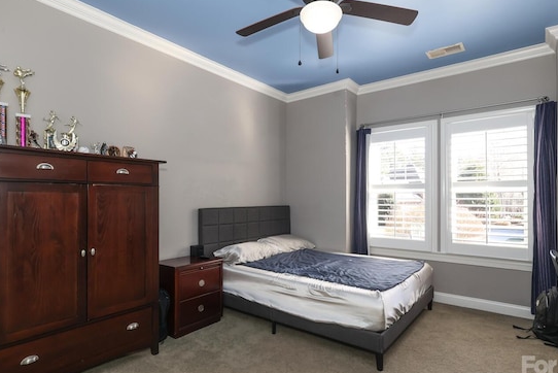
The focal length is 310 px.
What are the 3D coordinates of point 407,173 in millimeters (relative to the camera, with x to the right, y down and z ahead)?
(1751, -173, 4157)

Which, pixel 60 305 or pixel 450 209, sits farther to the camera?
pixel 450 209

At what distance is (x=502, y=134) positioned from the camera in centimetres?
348

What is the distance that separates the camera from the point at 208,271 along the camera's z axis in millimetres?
3283

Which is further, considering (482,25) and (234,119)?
(234,119)

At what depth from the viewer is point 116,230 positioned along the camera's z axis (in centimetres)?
253

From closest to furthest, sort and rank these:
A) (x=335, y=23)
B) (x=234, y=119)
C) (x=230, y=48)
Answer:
(x=335, y=23)
(x=230, y=48)
(x=234, y=119)

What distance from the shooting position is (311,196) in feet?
15.8

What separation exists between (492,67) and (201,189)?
12.4ft

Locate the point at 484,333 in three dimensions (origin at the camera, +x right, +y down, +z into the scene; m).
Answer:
(2.04, 1.46, 2.94)

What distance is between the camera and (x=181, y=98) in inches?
146

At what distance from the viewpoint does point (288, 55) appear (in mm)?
3668

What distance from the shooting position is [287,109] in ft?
16.9

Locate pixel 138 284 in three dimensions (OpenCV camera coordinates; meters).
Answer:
(-1.15, 0.81, 2.63)

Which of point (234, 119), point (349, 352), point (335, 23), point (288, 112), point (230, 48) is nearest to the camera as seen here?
point (335, 23)

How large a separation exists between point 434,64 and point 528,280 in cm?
275

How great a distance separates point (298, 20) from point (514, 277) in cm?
363

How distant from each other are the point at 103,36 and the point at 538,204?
465cm

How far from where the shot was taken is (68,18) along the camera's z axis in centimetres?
285

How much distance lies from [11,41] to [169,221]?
1.96 meters

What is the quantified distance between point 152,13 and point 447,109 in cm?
346

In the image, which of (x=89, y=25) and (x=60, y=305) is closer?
(x=60, y=305)

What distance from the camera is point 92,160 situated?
241 cm
